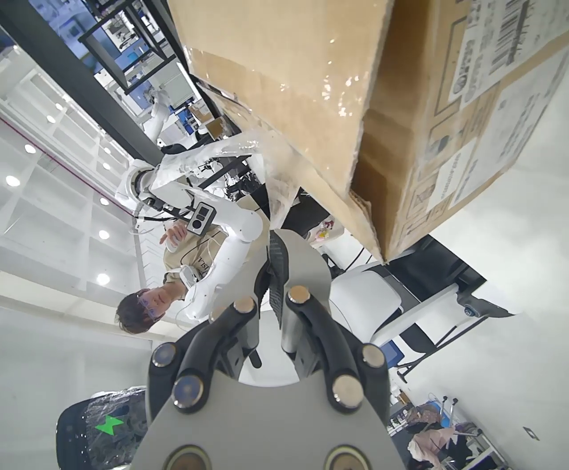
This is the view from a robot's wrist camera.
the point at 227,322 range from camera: 0.075 m.
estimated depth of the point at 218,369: 0.065 m.
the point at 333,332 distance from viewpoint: 0.070 m.
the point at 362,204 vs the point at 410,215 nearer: The point at 362,204.
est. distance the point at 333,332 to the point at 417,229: 0.138 m.
